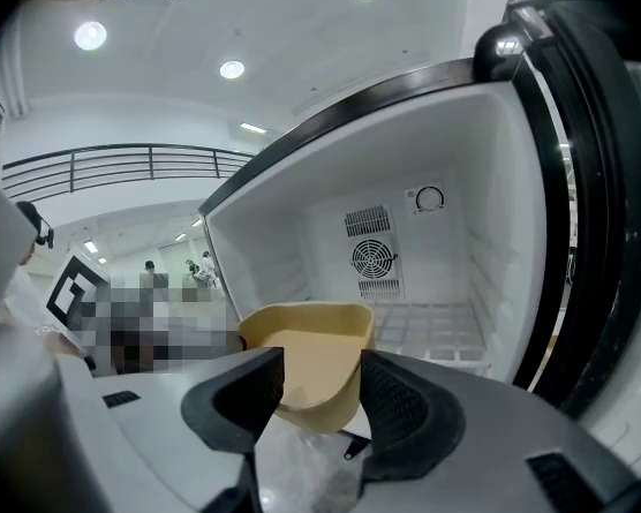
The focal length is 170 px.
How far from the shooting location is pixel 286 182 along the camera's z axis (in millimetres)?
193

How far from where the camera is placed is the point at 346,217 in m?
0.350

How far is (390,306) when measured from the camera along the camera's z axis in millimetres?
321

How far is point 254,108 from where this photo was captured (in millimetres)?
4167

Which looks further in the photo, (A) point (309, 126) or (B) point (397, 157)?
(B) point (397, 157)

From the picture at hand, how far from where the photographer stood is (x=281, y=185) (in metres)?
0.196

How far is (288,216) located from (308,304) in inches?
11.44

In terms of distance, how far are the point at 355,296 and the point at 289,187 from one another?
0.282 meters

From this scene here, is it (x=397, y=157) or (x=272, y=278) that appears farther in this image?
(x=272, y=278)

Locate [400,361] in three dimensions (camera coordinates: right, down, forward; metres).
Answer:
(0.038, 0.049, 0.069)

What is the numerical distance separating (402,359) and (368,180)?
0.917ft

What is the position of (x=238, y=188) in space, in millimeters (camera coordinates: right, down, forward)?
(-98, -82, 190)

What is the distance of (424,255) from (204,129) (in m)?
5.395

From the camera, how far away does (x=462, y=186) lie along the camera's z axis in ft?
0.670

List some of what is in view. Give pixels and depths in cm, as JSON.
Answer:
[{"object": "round fan grille", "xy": [376, 256], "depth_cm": 32.7}]

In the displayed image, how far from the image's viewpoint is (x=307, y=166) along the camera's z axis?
0.157 m

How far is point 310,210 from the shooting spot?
0.391 m

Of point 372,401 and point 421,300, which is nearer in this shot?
point 372,401
